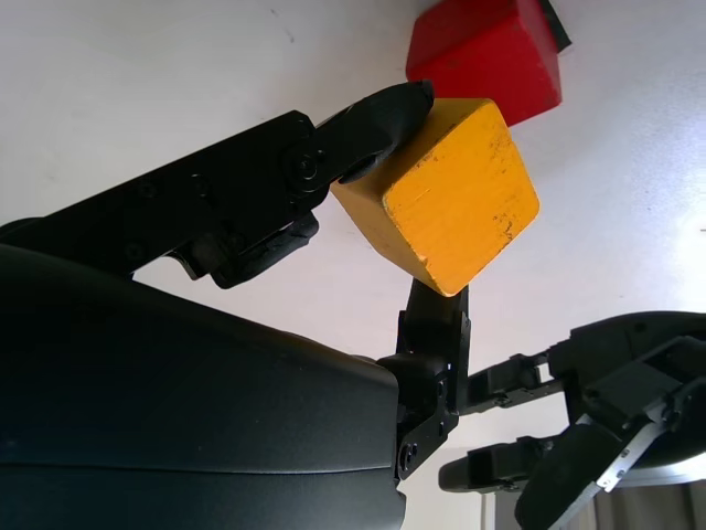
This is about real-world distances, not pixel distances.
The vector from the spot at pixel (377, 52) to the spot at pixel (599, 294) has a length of 26.0 cm.
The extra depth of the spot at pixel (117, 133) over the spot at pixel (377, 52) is 9.1 cm.
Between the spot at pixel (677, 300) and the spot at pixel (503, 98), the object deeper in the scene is the spot at pixel (677, 300).
